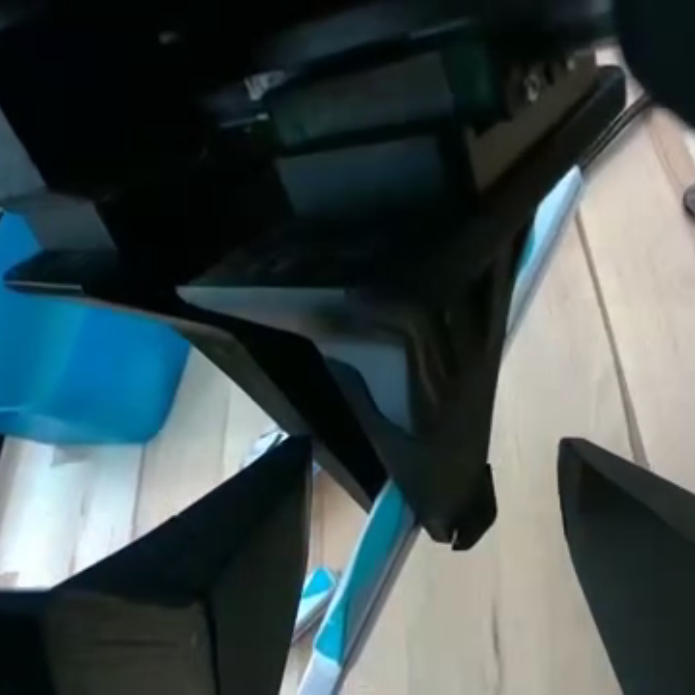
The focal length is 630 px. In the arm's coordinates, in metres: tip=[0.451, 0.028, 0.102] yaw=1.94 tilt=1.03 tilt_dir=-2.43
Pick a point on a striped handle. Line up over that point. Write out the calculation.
Striped handle: at (379, 551)
Going straight down, the gripper lands at: (437, 462)
Error right in the image ≈ -0.013 m
Error up in the image ≈ -0.013 m
Image right, in the arm's axes = (cos(yaw), sin(yaw)) = (cos(1.94), sin(1.94)) = (-0.361, 0.933)
Image up, in the arm's axes = (-sin(yaw), cos(yaw)) = (-0.933, -0.361)
Move = error right × image right + error up × image up = -0.013 × (-0.361, 0.933) + (-0.013) × (-0.933, -0.361) = (0.017, -0.007) m
Goal = tip + move = (0.451, 0.028) + (0.017, -0.007) = (0.468, 0.021) m
Distance to move = √(0.017² + (-0.007)²) = 0.018 m
Lined up before moving (within 0.02 m)? 0.018 < 0.02, so yes
